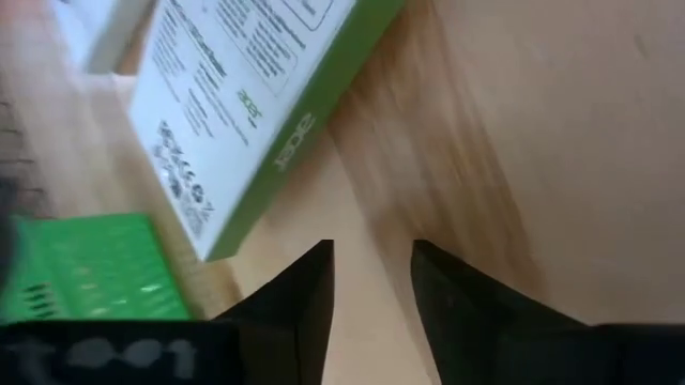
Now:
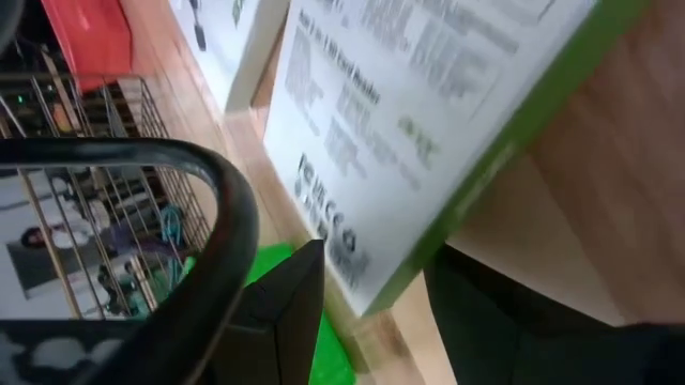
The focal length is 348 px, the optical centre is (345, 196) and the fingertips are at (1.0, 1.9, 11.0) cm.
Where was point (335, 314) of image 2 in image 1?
[177, 257]
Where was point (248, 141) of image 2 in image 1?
[110, 109]
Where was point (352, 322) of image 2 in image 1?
[195, 268]
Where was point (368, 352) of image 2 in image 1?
[206, 296]
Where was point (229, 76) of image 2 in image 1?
[92, 33]
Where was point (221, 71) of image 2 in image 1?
[83, 26]
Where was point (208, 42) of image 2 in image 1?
out of view
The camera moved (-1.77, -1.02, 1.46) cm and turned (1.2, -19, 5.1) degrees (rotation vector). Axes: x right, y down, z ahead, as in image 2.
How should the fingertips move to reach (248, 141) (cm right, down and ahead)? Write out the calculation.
In image 1: (110, 109)
Lens distortion: too large to triangulate
Depth by eye ≈ 20.8 cm
Right of the camera = (x - centre x) · depth / focal length = (248 - 345) · 20.8 / 348 = -5.8 cm
Down from the camera = (y - centre y) · depth / focal length = (141 - 196) · 20.8 / 348 = -3.3 cm
From the fingertips = (right, down, depth) - fingertips = (-5.8, -3.3, 20.8) - (1.0, 1.9, 11.0) = (-6.8, -5.2, 9.8) cm
Would closing now pinch that exact spot? no
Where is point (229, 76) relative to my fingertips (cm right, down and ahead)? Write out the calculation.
In image 1: (92, 33)
Lens distortion: small
Without the rotation = (92, 33) rotated by (-1.2, 19, -5.1) degrees = (229, 81)
Shift in y = 81 - 76 = 5 px, too small to triangulate
Depth by eye ≈ 16.8 cm
Right of the camera = (x - centre x) · depth / focal length = (229 - 345) · 16.8 / 348 = -5.6 cm
Down from the camera = (y - centre y) · depth / focal length = (76 - 196) · 16.8 / 348 = -5.8 cm
From the fingertips = (right, down, depth) - fingertips = (-5.6, -5.8, 16.8) - (1.0, 1.9, 11.0) = (-6.6, -7.7, 5.8) cm
Would closing now pinch that exact spot? no
